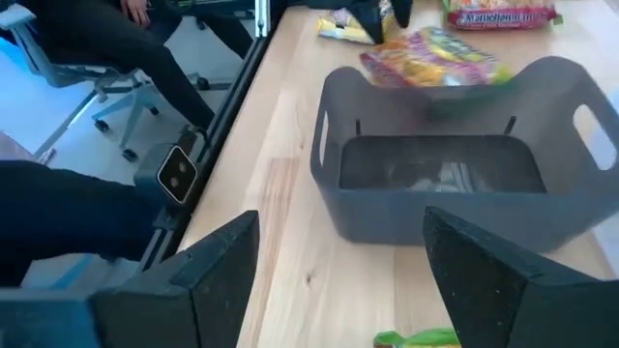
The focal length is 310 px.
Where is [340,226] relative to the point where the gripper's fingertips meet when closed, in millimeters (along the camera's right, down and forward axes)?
(14, 22, 142)

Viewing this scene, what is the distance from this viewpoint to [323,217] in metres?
0.276

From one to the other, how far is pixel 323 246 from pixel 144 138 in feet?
5.127

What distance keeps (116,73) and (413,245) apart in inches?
56.67

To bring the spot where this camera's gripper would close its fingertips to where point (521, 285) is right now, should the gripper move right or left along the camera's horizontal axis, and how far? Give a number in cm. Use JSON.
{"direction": "right", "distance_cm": 3.2}

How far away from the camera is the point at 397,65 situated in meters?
0.341

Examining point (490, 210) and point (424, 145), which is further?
point (424, 145)

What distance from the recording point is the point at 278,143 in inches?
13.50

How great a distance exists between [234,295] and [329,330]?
6.27 inches

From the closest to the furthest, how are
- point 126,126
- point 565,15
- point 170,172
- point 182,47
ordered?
point 170,172 → point 565,15 → point 126,126 → point 182,47

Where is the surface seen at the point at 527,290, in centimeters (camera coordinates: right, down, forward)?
(4.3, 2.3, 6.1)

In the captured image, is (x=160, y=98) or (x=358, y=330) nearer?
(x=358, y=330)

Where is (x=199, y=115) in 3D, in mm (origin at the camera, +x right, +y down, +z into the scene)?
(-405, -222, 1150)

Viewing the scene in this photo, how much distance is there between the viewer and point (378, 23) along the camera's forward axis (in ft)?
1.183

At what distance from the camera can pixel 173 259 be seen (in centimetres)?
7.0

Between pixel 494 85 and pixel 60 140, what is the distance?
2016 mm

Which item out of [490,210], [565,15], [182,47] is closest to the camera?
[490,210]

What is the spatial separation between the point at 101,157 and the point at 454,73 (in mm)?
1675

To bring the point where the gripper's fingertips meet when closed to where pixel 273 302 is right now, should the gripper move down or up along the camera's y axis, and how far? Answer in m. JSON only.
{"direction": "down", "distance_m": 0.076}

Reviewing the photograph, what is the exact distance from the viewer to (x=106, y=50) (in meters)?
1.028

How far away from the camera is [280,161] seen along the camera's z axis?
0.326 metres

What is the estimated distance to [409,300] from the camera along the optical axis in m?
0.222

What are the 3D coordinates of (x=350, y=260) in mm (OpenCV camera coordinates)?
(32, 67, 248)

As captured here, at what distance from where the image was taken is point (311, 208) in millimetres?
284

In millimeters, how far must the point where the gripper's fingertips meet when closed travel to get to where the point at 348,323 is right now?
139

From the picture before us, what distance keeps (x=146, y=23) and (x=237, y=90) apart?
928mm

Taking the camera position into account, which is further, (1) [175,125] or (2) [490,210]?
(1) [175,125]
